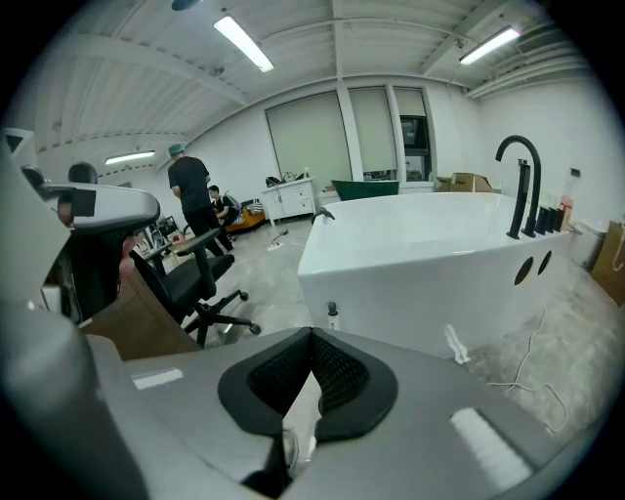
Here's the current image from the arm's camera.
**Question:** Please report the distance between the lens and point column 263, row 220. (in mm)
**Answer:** It's roughly 3251 mm from the lens.

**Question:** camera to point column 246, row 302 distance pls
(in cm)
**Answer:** 103.3 cm from the camera.

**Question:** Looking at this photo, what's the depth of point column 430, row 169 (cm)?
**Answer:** About 239.2 cm.

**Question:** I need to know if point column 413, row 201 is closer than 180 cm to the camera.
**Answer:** Yes

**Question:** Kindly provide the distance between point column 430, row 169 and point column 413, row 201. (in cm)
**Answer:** Roughly 293.1 cm in a straight line.

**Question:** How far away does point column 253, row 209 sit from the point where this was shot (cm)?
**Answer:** It's 275.7 cm away.

